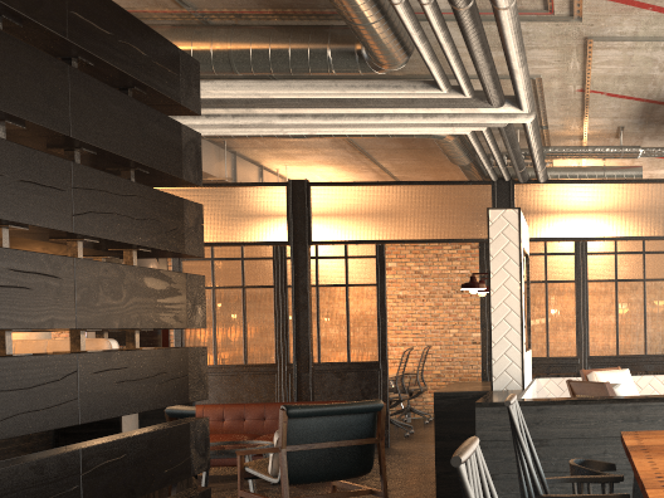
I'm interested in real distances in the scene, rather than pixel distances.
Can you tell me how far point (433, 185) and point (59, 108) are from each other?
20.4 feet

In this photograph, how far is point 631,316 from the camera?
11099 mm

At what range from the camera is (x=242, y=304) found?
39.5 ft

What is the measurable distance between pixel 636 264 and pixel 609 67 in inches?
168

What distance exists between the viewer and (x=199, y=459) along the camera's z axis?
19.7ft

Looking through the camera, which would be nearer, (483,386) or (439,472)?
(439,472)

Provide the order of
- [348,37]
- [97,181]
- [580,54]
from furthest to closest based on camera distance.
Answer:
[580,54], [348,37], [97,181]

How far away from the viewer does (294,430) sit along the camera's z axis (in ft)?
23.9

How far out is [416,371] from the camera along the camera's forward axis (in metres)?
14.3

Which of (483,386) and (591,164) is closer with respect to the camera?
(483,386)

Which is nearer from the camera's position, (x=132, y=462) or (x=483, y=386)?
(x=132, y=462)

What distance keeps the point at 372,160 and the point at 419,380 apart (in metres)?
4.54

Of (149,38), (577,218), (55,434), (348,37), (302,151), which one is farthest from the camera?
(302,151)

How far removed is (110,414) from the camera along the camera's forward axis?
4.99 metres

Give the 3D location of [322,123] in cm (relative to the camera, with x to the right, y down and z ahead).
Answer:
(-4, -87, 781)

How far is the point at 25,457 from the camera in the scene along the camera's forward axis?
174 inches

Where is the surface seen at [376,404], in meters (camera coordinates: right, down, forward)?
(0.29, 1.06, 7.41)

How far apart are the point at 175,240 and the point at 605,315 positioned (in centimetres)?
649

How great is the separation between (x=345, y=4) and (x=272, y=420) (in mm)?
5635

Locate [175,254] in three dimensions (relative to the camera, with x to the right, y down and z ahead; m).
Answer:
(-0.76, 0.04, 5.99)

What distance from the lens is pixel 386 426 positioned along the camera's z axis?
11580 millimetres

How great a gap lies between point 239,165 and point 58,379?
706 centimetres

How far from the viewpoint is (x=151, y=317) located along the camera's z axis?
5.48m
